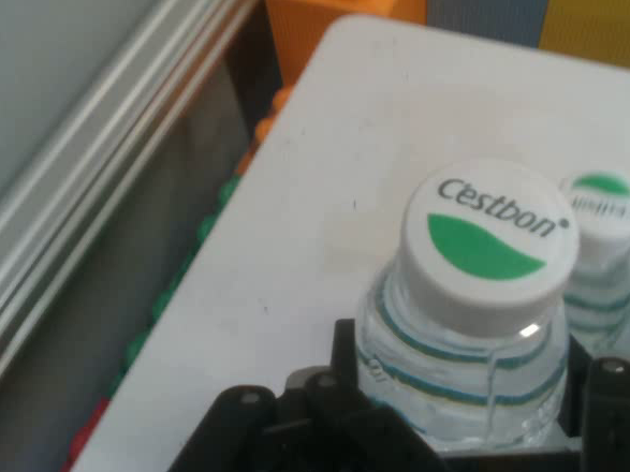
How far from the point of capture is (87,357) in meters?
0.711

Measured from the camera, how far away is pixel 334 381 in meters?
0.134

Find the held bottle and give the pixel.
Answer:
(475, 303)

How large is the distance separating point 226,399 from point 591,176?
169 mm

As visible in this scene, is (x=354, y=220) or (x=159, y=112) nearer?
(x=354, y=220)

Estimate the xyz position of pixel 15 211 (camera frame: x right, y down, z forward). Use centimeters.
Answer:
(-25.0, -2.0, 55.1)

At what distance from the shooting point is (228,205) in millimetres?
486

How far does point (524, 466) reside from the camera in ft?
0.355

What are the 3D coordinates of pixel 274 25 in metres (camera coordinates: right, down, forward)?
(-0.054, -0.278, 0.860)

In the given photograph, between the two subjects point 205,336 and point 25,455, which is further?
point 25,455

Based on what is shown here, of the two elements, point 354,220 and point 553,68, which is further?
point 553,68

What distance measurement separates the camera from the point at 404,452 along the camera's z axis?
3.99 inches

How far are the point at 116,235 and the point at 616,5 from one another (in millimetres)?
645

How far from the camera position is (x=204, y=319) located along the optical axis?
437mm

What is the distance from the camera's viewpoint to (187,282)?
1.490 ft

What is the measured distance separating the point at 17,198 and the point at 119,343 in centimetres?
26.4

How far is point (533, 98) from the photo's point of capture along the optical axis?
512 millimetres

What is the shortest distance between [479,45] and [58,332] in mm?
483
